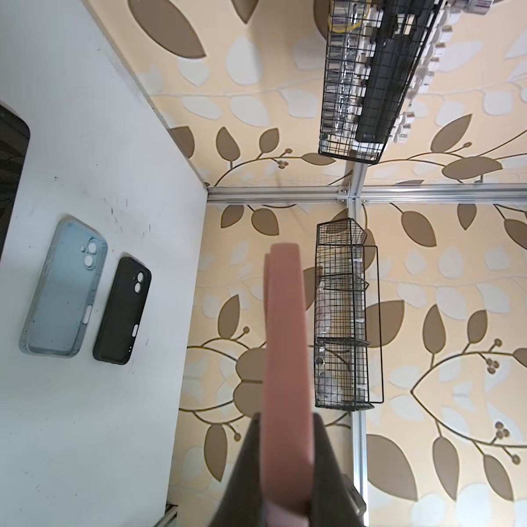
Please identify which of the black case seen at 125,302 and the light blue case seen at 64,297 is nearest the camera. It looks like the light blue case is nearer.
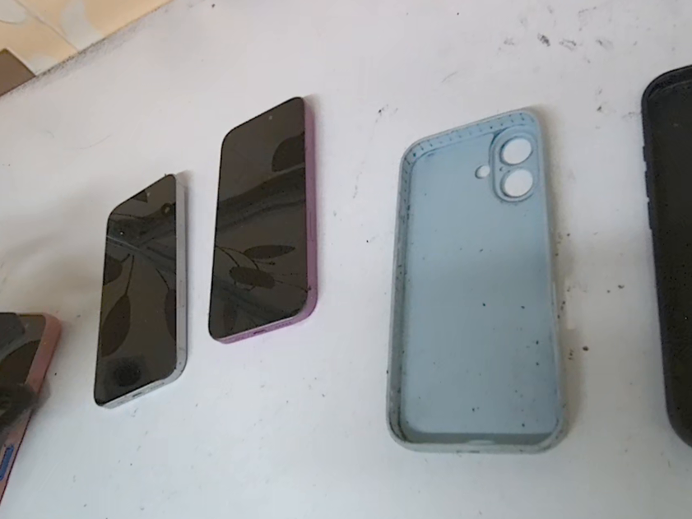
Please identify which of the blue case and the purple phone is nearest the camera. It looks like the blue case is nearer.
